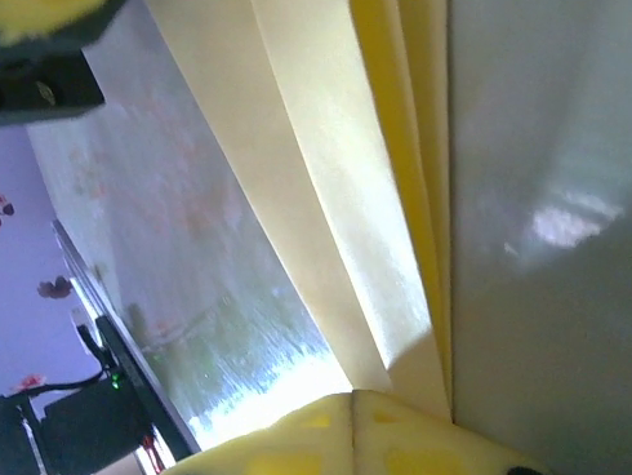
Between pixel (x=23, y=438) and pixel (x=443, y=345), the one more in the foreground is pixel (x=443, y=345).
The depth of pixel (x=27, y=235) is 24.5 in.
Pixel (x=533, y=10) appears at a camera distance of 1.7 in.
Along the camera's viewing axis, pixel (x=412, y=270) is 2.7 in out.
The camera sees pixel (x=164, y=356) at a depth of 11.2 in.
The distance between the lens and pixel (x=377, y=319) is 3.2 in.
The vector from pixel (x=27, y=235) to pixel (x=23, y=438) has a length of 13.3 in.
